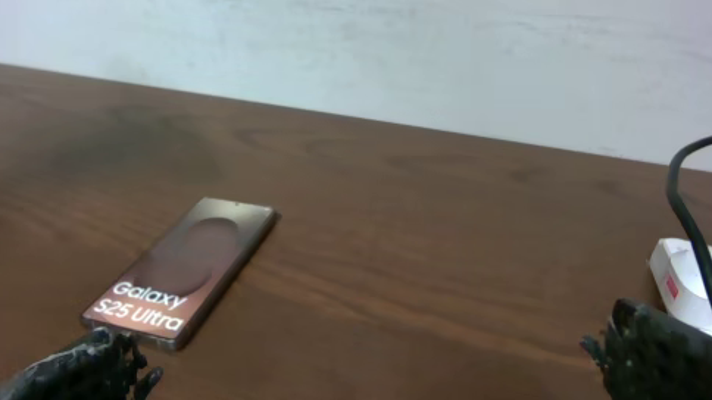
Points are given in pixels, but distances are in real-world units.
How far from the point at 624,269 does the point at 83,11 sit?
0.768 meters

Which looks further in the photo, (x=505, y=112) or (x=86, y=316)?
(x=505, y=112)

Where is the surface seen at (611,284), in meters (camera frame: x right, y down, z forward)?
(0.198, 0.065, 0.374)

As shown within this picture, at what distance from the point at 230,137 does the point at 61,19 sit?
38.2cm

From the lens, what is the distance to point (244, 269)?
0.374 meters

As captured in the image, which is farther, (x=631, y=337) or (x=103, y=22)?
(x=103, y=22)

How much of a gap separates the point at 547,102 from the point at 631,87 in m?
0.087

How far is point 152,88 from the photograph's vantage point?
714 millimetres

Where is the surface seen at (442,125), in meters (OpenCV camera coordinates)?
(0.110, -0.096, 0.613)

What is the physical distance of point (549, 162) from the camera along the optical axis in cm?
55.0

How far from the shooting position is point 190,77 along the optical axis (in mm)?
689

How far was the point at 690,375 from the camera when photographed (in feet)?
0.236

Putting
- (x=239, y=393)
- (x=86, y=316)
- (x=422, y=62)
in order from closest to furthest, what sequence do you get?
(x=239, y=393)
(x=86, y=316)
(x=422, y=62)

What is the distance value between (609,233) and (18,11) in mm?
877

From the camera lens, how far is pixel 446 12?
1.781 ft

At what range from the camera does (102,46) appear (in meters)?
0.709

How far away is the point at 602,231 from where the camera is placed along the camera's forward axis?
437 millimetres

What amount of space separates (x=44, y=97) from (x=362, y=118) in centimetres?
45.8

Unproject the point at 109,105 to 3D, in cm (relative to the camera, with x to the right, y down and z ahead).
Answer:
(-34.2, -13.2, 65.0)

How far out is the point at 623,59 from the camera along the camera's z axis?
0.515 metres

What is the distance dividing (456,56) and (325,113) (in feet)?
0.627

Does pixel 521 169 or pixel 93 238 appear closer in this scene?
pixel 93 238

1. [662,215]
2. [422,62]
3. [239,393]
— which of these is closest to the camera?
[239,393]
